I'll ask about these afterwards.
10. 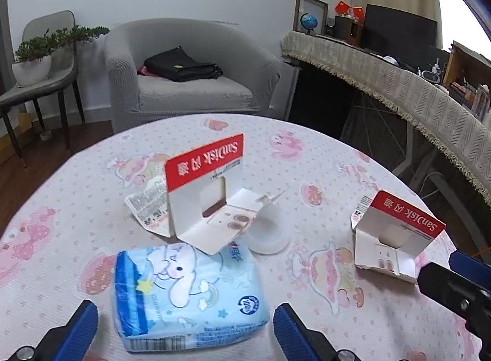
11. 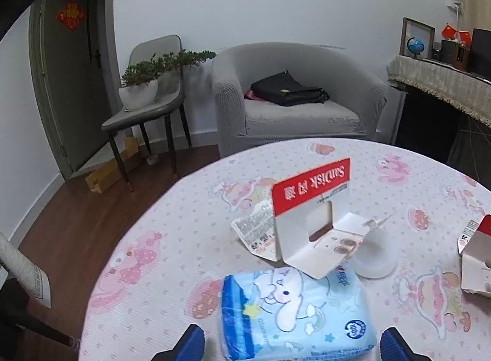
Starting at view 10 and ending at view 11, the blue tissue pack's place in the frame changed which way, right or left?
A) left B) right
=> B) right
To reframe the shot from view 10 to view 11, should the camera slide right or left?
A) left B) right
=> A) left
